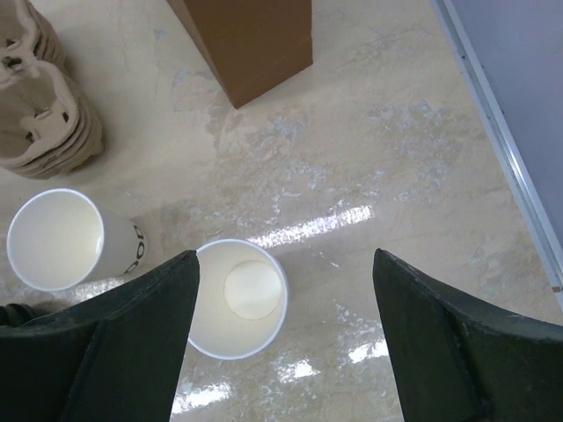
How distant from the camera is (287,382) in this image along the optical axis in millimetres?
364

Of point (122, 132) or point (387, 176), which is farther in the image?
point (122, 132)

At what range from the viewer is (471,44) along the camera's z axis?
43.4cm

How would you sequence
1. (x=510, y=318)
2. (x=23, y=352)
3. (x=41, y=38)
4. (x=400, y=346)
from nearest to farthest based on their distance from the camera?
1. (x=23, y=352)
2. (x=510, y=318)
3. (x=400, y=346)
4. (x=41, y=38)

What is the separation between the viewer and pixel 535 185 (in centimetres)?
39.8

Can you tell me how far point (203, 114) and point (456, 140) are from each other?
0.299m

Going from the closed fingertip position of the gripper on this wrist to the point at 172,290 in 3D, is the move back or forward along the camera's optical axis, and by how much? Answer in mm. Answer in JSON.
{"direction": "back", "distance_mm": 36}

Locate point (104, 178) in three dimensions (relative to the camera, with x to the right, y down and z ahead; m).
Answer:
(-0.224, -0.047, 0.418)

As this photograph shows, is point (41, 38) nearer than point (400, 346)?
No

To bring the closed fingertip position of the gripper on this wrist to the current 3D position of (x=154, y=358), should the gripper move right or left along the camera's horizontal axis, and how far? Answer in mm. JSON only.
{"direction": "left", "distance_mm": 37}

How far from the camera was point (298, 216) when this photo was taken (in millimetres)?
392

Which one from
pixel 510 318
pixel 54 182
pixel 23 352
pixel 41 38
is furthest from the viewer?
pixel 54 182

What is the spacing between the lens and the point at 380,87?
0.410 meters

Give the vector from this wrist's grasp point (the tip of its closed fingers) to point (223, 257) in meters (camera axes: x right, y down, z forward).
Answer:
(-0.059, 0.020, 0.172)

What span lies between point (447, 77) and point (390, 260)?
0.366 m

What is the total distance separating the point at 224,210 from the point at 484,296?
0.298 m

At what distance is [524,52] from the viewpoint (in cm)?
37.8

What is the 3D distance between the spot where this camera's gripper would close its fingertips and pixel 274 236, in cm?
24.1

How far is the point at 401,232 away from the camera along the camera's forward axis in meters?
0.380

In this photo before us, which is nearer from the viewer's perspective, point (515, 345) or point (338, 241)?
point (515, 345)

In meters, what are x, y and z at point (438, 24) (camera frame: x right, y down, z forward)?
(0.184, -0.235, 0.419)

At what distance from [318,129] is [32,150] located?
298 mm

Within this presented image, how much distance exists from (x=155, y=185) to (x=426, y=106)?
1.091 ft

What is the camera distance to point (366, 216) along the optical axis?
38.6cm

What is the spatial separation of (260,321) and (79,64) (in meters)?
0.403

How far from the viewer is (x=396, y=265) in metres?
0.120

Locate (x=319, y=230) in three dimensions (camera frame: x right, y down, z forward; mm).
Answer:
(35, 16, 388)
